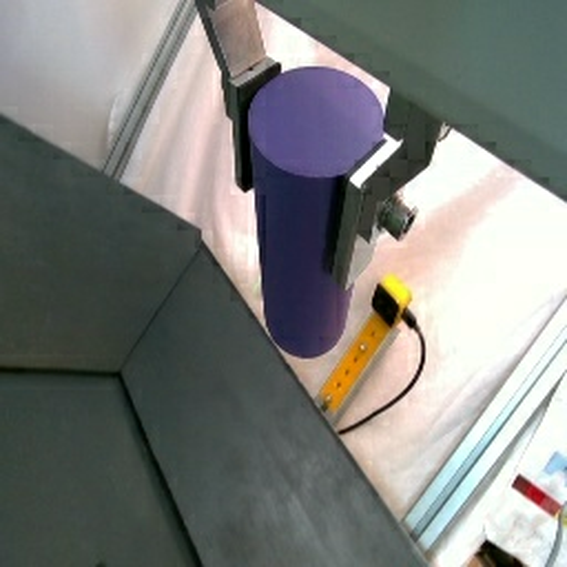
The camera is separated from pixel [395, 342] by 53.2 cm.
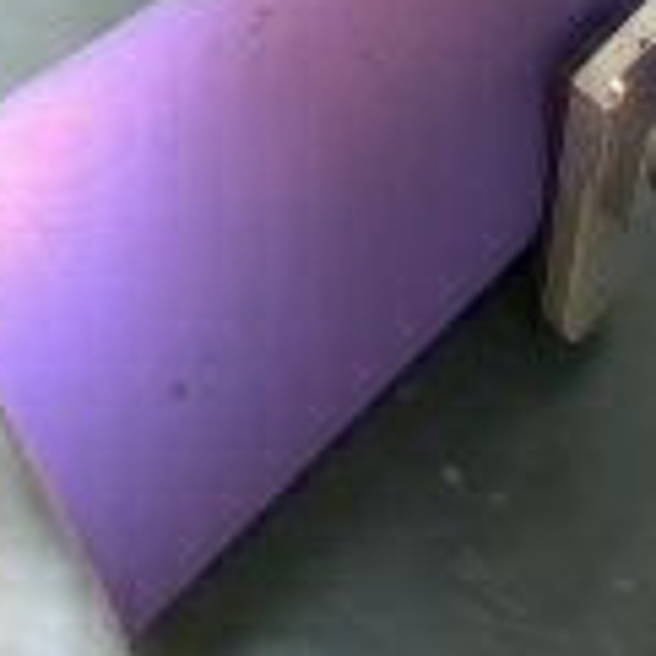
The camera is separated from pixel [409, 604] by 12.3 cm.
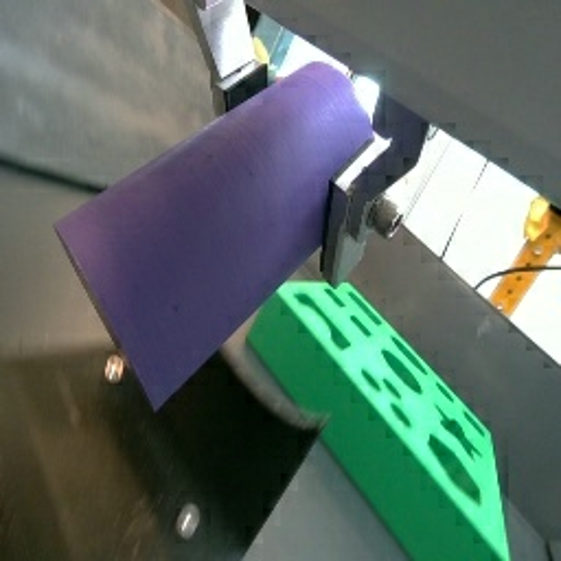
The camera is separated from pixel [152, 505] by 15.7 cm.
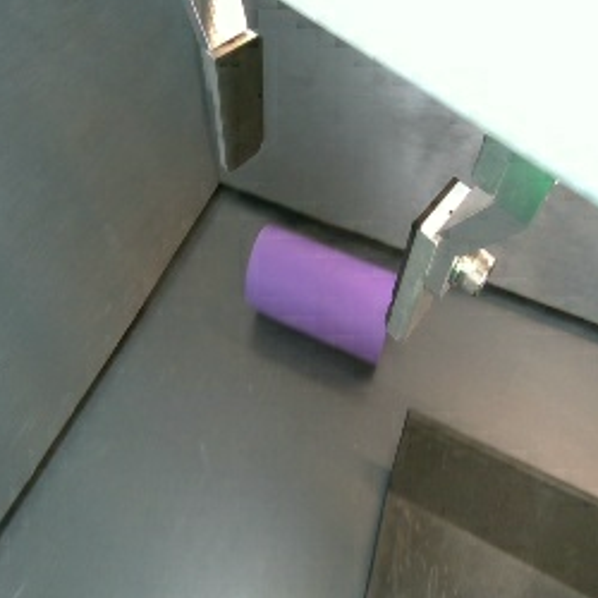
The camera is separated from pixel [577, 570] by 20.2 cm.
